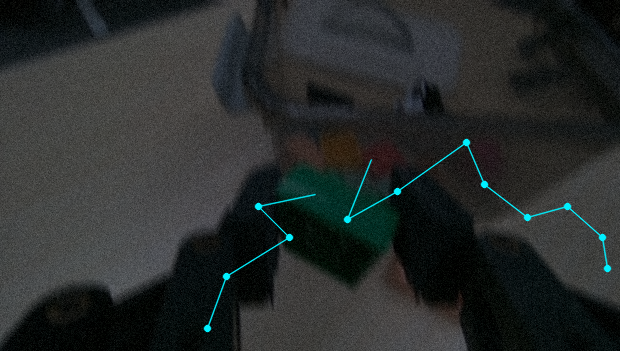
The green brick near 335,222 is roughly 3.3 centimetres across.
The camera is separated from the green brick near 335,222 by 8.6 centimetres.
